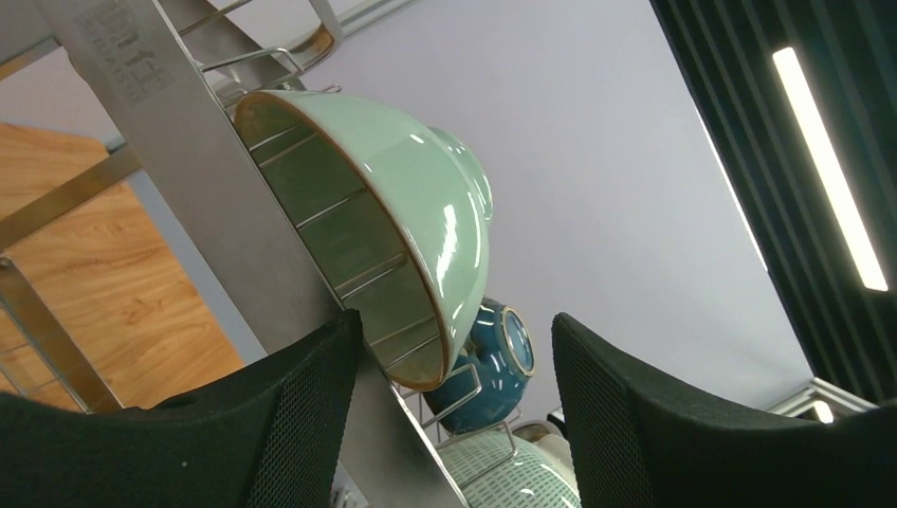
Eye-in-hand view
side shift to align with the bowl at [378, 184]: 1.9 centimetres to the left
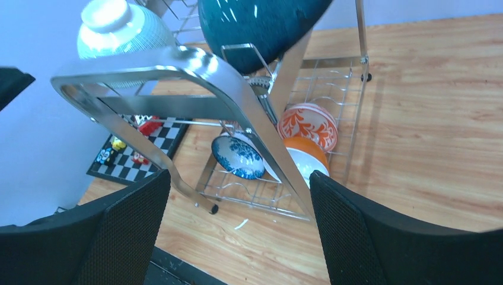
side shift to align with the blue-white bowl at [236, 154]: 2.3 centimetres to the left
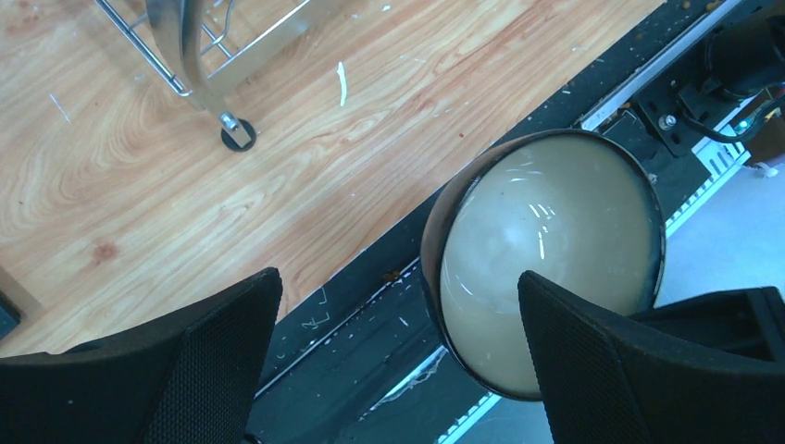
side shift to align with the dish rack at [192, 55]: 8.2 centimetres to the left
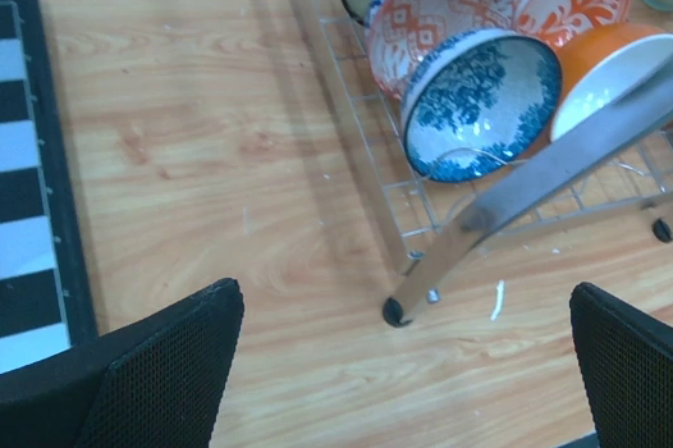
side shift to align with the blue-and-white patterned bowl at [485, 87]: 5.5 centimetres to the right
